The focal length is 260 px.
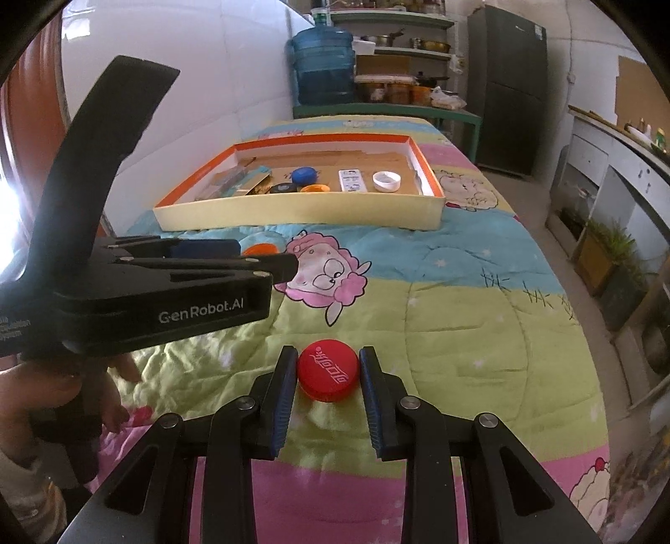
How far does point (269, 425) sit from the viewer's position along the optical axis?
0.067 m

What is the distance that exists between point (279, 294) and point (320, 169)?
0.209 metres

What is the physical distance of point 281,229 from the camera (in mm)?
224

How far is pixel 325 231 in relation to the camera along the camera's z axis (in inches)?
8.51

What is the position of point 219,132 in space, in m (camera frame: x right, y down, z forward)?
(-0.252, -0.349, 0.468)

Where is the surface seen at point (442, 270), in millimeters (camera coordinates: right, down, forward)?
(82, -12, 177)

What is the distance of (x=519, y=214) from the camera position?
1203 mm

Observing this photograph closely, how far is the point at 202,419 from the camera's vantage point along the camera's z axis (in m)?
0.069

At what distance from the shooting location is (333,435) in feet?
0.347

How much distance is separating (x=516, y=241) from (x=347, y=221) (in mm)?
165

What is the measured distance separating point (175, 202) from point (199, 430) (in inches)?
11.47

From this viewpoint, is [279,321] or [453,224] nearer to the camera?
[279,321]

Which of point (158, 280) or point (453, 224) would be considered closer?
point (158, 280)

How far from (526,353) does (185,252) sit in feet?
0.759

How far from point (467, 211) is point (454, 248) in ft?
0.240

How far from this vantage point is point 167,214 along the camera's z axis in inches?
9.08

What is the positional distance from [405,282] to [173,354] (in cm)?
16.2

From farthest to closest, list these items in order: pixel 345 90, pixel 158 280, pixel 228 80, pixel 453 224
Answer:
1. pixel 345 90
2. pixel 228 80
3. pixel 453 224
4. pixel 158 280

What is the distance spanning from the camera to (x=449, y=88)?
1.471 m

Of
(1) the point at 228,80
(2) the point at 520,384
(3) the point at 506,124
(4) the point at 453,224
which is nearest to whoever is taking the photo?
(2) the point at 520,384

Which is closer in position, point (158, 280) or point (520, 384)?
point (158, 280)

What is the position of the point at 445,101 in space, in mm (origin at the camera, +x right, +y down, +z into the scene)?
(486, -781, 806)

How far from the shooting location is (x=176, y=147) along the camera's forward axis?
1.157ft
